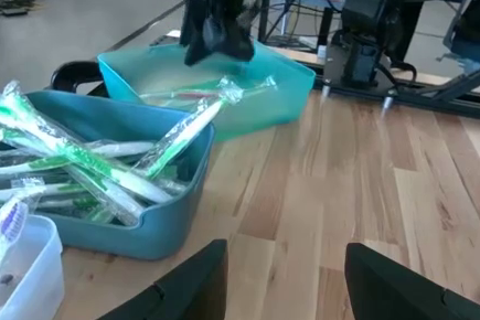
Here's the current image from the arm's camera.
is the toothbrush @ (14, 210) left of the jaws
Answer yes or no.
yes
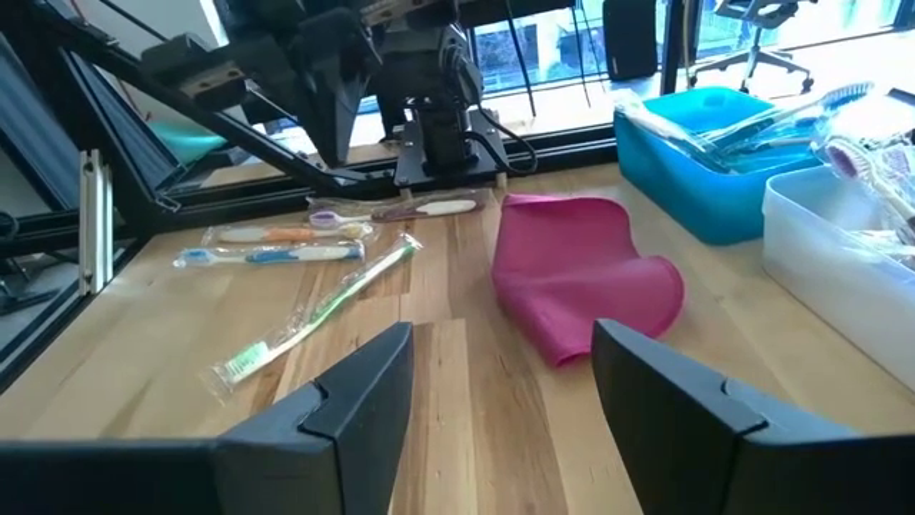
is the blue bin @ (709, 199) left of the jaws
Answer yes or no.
no
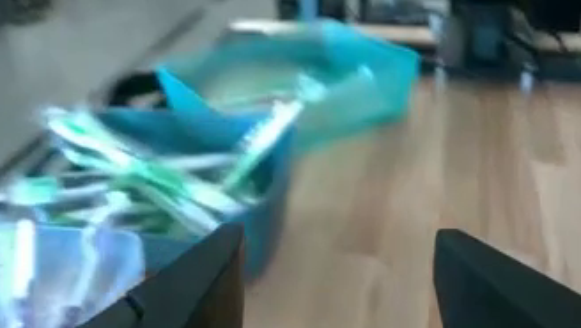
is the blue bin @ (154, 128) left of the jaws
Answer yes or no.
yes
